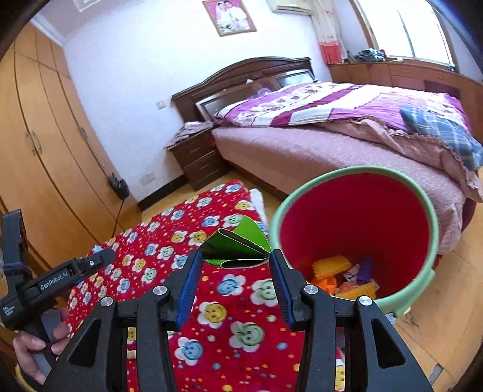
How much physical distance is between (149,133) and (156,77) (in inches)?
24.77

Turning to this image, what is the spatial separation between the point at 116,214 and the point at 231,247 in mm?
1454

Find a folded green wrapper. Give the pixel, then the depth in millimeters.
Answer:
(239, 248), 122 millimeters

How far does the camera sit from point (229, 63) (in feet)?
5.705

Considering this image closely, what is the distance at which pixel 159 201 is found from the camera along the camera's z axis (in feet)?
6.657

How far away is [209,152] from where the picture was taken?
5.757 ft

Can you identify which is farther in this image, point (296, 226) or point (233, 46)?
point (233, 46)

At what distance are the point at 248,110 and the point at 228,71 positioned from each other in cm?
78.5

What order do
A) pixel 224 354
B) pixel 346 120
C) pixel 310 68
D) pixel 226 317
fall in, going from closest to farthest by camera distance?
pixel 224 354, pixel 226 317, pixel 346 120, pixel 310 68

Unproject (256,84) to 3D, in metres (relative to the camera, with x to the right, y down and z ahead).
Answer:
(0.227, -1.459, 1.879)

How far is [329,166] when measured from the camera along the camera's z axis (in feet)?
2.000

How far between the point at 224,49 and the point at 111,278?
7.919ft

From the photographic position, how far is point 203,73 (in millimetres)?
1687

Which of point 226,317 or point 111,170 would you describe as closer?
point 226,317

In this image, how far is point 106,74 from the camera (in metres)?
1.223

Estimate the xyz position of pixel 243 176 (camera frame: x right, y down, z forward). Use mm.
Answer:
(53, -270, 1648)

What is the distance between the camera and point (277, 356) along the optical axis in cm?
13.5

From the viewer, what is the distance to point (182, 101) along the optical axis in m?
1.723
